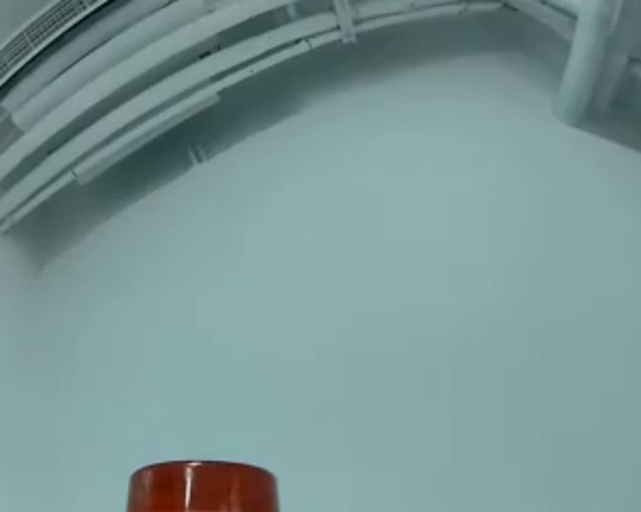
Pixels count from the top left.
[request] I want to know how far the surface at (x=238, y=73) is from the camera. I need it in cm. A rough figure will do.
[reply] Maybe 156 cm.
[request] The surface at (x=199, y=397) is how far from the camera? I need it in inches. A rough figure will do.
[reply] Roughly 37 in from the viewpoint.
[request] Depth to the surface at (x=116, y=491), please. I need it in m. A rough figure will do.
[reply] Looks like 0.74 m.
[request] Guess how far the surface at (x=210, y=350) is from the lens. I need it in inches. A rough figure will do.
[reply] 41 in.
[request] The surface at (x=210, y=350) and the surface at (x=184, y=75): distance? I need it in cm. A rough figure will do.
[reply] Somewhere around 129 cm.
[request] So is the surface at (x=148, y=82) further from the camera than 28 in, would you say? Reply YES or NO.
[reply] YES
